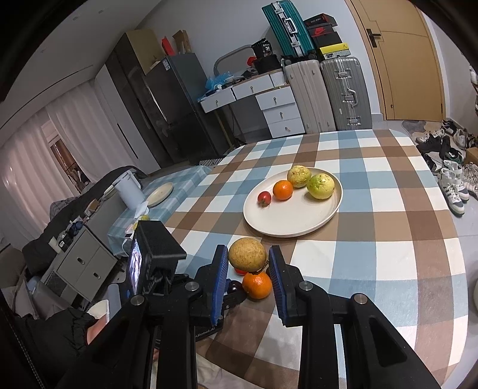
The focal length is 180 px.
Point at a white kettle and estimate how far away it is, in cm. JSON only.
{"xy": [127, 184], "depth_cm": 97.3}
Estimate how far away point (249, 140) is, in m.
2.38
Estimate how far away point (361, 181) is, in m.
0.32
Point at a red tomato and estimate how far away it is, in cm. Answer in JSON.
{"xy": [264, 197], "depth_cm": 36.2}
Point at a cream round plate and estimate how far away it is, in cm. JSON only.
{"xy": [160, 195], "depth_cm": 92.4}
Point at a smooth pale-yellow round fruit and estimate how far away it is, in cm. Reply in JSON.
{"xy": [248, 255], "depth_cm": 11.7}
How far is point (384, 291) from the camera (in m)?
0.16
